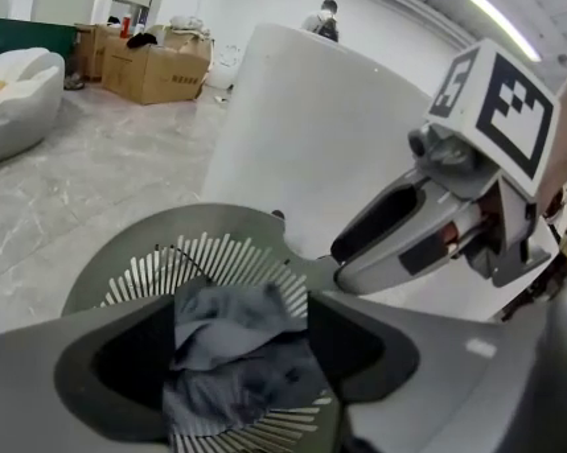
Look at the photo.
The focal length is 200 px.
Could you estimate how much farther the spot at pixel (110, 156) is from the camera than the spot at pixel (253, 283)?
21.6 cm behind.
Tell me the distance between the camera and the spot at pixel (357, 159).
About 27.0 cm from the camera.
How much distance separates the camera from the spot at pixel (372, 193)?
Estimated at 28.8 cm.
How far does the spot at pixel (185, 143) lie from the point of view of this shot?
Estimated at 94.5 cm.
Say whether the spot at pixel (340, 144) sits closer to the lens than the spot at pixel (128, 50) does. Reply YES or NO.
YES
